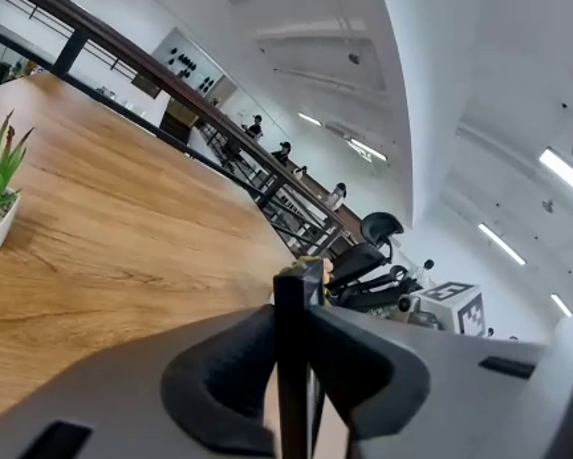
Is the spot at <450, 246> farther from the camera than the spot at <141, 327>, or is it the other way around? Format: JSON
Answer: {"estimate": "spot at <450, 246>"}
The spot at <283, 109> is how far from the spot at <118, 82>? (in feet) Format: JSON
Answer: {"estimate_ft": 13.8}
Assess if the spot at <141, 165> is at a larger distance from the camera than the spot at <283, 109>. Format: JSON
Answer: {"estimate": false}
